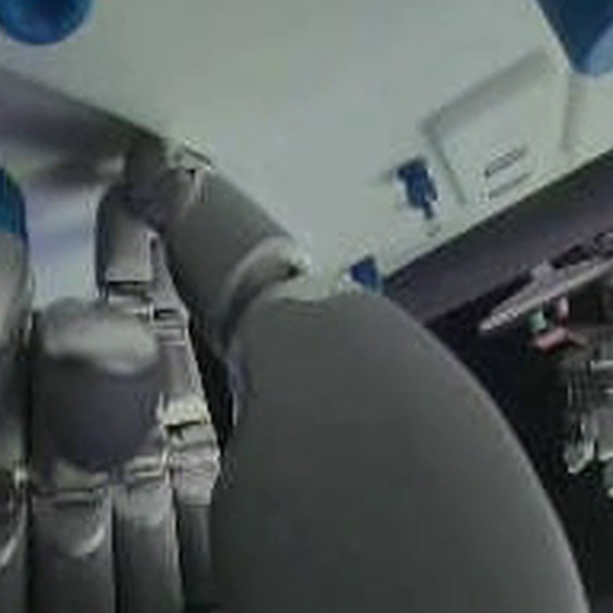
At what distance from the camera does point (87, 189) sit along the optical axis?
112mm

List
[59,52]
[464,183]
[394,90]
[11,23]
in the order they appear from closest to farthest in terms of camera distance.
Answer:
[11,23] < [59,52] < [394,90] < [464,183]

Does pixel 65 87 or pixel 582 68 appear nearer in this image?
pixel 582 68

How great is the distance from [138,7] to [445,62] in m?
0.091

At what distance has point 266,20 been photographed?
0.082 metres

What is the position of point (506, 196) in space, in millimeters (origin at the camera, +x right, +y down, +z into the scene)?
(116, -52, 236)

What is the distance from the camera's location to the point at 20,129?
0.082 m

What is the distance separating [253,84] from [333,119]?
0.036m

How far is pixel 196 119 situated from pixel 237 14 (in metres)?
0.030

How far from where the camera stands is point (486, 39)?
0.386 ft

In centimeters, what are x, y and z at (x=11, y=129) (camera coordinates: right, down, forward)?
(-6.6, -3.4, 8.0)

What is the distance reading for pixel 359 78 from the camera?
0.113 meters

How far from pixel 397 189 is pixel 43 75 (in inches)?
6.16

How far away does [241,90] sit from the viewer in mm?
100

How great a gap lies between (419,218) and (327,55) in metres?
0.154

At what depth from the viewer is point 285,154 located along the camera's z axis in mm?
136

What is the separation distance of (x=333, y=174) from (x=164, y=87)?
8.3cm

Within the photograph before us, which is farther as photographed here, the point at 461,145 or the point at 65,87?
the point at 461,145

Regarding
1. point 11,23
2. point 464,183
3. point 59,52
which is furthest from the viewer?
point 464,183

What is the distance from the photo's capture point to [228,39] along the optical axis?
0.083m

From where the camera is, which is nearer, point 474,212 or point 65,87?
point 65,87

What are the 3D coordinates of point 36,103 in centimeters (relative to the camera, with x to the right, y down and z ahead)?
(-5.7, -3.7, 7.8)

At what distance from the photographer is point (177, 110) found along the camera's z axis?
97mm
